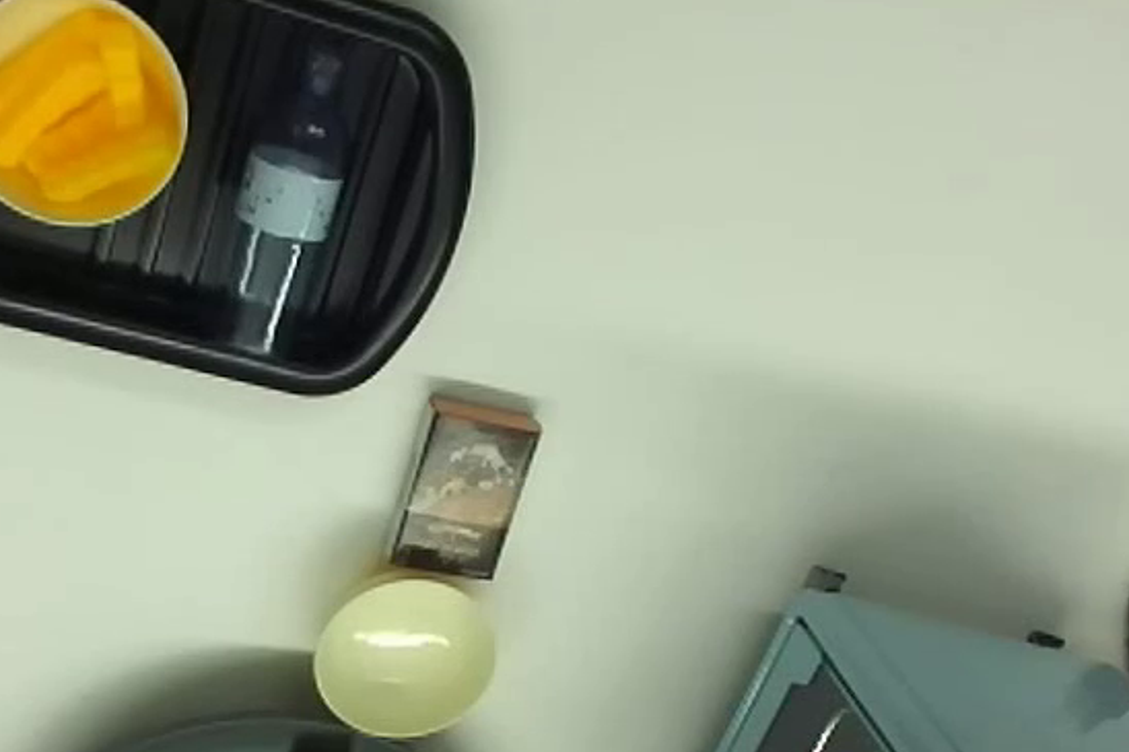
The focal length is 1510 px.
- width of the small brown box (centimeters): 4.7
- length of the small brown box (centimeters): 8.0
